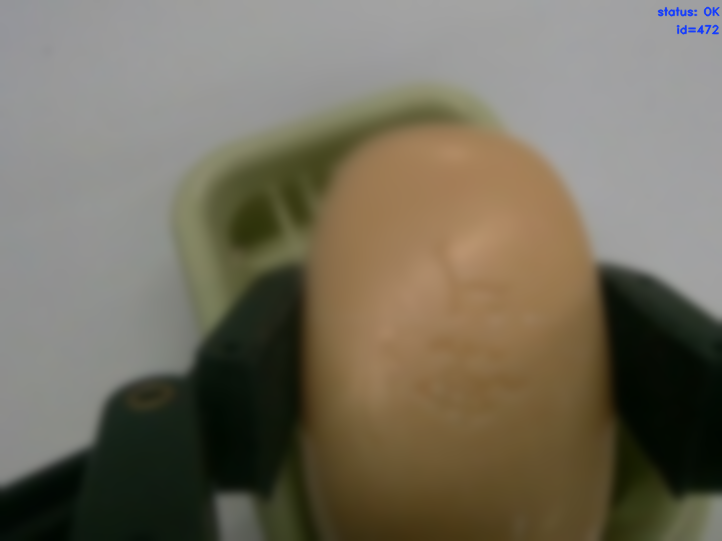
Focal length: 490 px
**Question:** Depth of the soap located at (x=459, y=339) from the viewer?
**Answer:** 7.4 centimeters

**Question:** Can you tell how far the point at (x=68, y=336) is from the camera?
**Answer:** 14.1 centimeters

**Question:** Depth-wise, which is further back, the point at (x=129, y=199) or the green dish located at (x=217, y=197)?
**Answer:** the point at (x=129, y=199)

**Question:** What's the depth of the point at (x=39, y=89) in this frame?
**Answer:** 17.7 centimeters

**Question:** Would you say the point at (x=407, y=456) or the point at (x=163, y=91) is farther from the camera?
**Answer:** the point at (x=163, y=91)

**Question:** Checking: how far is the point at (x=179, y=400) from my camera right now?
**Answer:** 6.7 centimeters

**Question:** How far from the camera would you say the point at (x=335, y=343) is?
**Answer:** 7.9 centimeters

